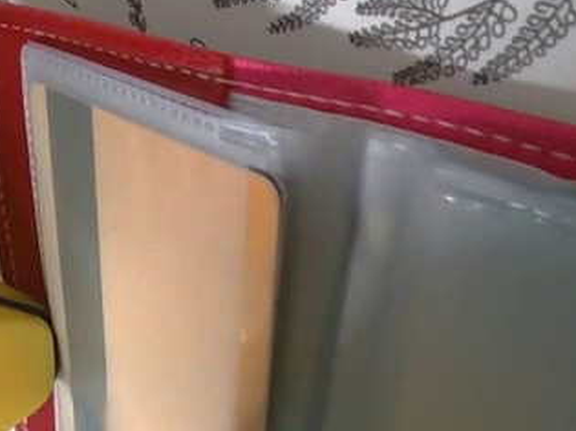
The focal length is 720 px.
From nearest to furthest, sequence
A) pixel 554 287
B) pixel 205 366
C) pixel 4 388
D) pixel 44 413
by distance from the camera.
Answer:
pixel 554 287, pixel 205 366, pixel 4 388, pixel 44 413

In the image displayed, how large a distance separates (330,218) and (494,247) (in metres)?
0.019

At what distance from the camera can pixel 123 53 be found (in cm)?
10.2

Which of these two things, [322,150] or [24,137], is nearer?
[322,150]

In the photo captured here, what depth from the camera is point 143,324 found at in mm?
106

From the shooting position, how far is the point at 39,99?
0.363 ft

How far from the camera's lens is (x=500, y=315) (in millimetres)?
73

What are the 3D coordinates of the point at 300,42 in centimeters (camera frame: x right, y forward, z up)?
(0.1, 8.9, 2.1)

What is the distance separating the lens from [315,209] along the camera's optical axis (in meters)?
0.084

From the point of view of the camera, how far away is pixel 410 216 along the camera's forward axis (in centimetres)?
7.8

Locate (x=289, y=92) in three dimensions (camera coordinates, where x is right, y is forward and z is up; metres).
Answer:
(0.000, 0.087, 0.015)

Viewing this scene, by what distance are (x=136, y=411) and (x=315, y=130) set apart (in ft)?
0.192

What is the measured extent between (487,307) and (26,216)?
0.088 m

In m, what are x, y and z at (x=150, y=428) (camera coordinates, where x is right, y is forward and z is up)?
(-0.022, 0.111, -0.034)

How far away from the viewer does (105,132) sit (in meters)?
0.100

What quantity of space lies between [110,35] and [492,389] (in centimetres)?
7.1

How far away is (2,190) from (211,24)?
0.198ft

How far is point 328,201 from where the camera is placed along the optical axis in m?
0.083

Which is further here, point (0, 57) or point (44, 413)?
point (44, 413)

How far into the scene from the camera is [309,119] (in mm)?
85

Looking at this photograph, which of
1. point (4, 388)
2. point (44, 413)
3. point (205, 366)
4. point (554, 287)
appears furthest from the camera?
point (44, 413)

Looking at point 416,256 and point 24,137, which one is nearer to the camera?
point 416,256

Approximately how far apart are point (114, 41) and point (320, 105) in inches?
1.43
